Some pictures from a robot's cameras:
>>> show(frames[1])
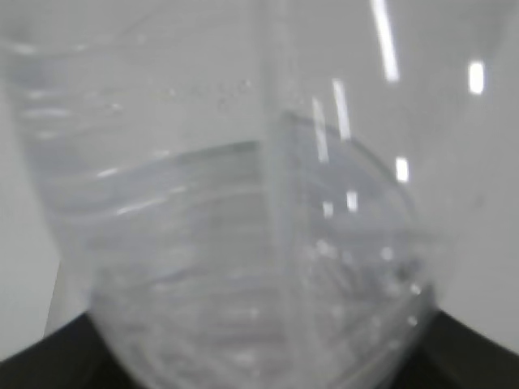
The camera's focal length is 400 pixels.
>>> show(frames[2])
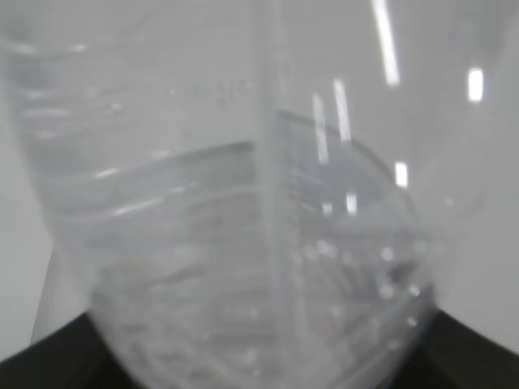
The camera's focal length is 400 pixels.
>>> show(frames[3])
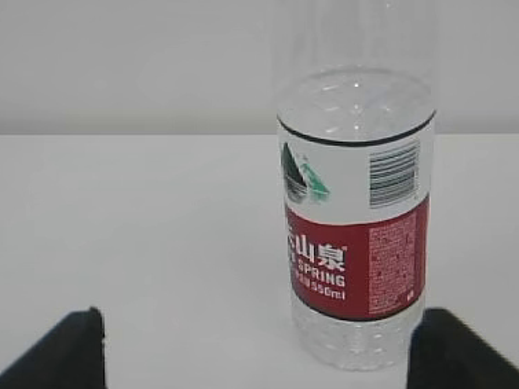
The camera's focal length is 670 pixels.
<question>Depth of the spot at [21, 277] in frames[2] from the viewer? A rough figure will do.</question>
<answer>about 41 cm</answer>
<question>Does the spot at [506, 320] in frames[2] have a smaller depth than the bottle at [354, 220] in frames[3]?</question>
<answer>no</answer>
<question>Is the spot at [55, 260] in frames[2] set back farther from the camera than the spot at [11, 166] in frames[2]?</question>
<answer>yes</answer>
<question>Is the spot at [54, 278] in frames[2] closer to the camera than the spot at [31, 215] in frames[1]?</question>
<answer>no</answer>
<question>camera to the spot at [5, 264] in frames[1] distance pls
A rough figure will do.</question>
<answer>about 38 cm</answer>
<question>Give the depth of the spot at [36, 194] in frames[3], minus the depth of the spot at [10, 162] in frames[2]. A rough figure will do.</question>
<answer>7 cm</answer>
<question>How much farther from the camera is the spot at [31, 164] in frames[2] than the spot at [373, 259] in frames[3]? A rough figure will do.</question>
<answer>15 cm</answer>
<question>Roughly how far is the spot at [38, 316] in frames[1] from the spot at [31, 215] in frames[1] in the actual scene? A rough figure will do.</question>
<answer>about 11 cm</answer>
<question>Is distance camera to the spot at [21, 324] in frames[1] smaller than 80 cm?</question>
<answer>yes</answer>
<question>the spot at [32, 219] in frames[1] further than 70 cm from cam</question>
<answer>no</answer>
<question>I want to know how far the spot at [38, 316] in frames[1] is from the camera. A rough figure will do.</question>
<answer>about 42 cm</answer>
